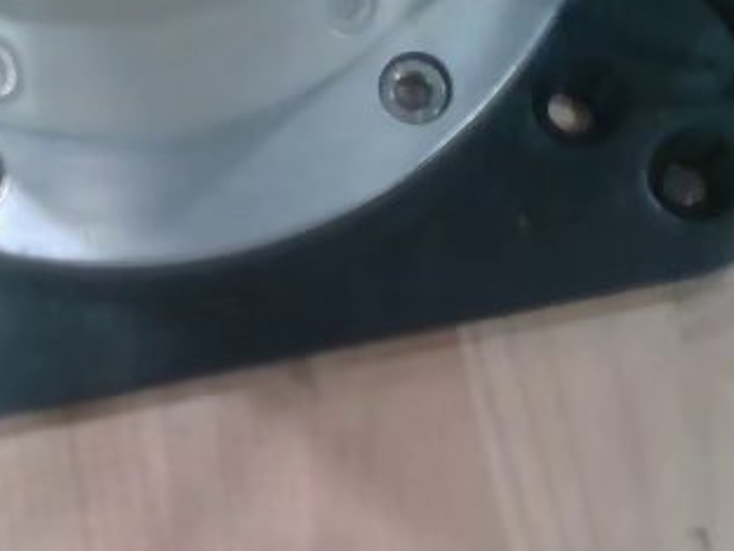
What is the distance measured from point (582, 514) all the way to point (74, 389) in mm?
65

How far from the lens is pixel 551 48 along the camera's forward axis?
7.32 inches

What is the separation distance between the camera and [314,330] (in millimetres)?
177

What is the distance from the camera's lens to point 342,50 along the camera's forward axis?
6.67 inches

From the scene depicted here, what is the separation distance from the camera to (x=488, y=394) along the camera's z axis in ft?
0.596

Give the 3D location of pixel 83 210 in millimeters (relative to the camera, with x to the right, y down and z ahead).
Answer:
(-33, -8, 166)

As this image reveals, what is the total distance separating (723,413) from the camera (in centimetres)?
18.3

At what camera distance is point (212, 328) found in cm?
17.7

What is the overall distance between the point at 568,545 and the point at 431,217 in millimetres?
44

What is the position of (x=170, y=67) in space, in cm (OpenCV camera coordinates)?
(-2.2, -2.3, 16.2)

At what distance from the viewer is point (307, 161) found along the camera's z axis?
0.170 metres

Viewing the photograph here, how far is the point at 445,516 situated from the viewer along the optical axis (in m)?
0.179

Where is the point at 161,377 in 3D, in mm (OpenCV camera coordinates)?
(-25, 13, 175)

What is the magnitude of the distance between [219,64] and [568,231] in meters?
0.049

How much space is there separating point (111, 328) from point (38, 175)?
21mm

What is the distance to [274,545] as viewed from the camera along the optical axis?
0.176 meters

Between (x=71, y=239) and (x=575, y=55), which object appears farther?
(x=575, y=55)

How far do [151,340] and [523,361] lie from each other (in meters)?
0.047

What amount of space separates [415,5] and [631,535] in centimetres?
7.0

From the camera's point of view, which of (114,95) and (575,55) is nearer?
(114,95)
